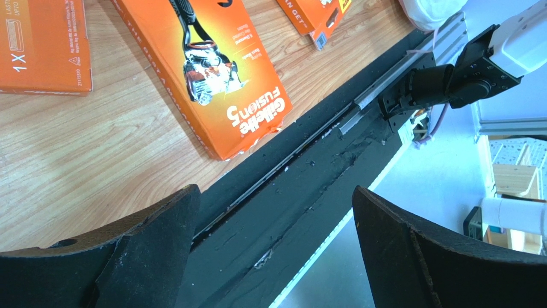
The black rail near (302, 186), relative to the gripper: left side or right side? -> right
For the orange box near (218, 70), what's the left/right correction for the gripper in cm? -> left: 5.2 cm
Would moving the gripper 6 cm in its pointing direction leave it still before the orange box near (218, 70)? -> yep
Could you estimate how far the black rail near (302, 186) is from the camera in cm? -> 33.8 cm
